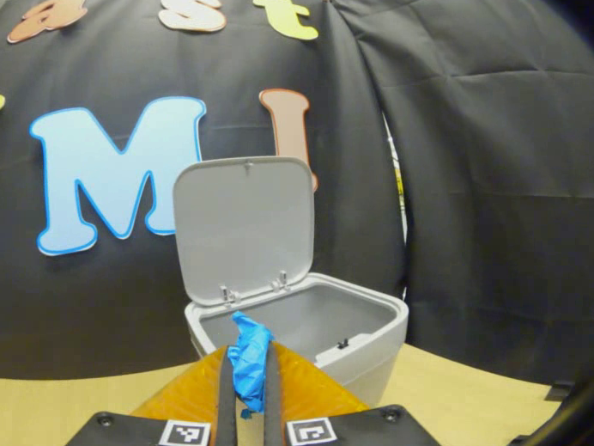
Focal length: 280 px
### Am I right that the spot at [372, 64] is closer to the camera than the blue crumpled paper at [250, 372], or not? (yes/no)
no

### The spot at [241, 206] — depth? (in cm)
37 cm

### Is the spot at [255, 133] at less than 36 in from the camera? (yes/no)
yes

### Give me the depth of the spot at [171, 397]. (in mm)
73 mm

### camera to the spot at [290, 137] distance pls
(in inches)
28 in

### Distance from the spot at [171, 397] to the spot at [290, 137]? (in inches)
28 in

